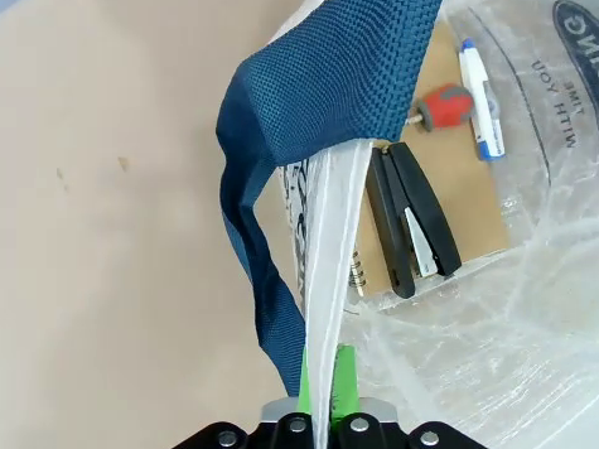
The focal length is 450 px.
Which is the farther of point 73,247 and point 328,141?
point 73,247

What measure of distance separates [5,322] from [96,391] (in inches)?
4.39

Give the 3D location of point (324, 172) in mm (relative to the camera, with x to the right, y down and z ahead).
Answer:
(6, -12, 105)

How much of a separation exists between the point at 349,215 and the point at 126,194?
1.061 ft

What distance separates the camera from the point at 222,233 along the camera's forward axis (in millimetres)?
393

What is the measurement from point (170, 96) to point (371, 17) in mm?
324

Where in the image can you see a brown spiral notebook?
(465, 178)

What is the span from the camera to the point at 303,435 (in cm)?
9.6

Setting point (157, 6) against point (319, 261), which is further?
point (157, 6)

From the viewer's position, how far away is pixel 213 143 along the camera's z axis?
1.271 feet

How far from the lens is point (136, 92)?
14.78 inches

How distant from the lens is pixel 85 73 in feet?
1.206

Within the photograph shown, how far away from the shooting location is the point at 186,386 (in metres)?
0.396

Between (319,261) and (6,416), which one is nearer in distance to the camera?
(319,261)

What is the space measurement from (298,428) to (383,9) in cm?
9.6

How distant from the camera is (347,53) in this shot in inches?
3.81

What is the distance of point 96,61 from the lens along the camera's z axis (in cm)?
36.8

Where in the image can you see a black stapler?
(415,221)

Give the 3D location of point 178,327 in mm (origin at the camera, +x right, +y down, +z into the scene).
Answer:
(-110, 90, 392)
